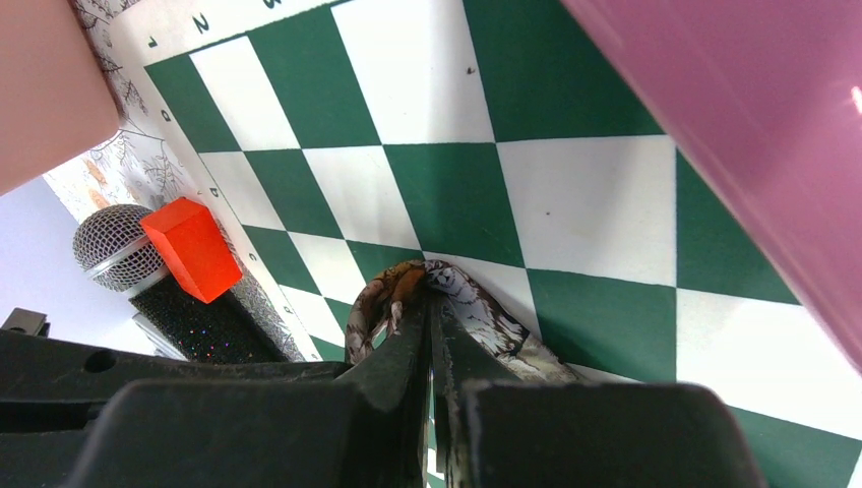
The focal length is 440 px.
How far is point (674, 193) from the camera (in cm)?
8.6
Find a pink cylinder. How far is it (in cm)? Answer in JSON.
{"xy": [740, 68], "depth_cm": 6.5}
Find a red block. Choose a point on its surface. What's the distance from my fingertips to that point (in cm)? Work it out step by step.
Where the fingertips would meet: at (432, 303), depth ≈ 14.9 cm
Red block: at (181, 228), depth ≈ 21.7 cm
Forward = object depth - fingertip depth = 21.7 - 14.9 = 6.8 cm
Right of the fingertips ≈ -12.5 cm
Down from the fingertips ≈ -2.9 cm
Total distance = √(forward² + right² + down²) = √(6.8² + (-12.5)² + (-2.9)²) = 14.5 cm
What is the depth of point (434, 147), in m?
0.114
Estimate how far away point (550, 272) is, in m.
0.118
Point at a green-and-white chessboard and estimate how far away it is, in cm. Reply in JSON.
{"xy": [408, 129], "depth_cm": 11.5}
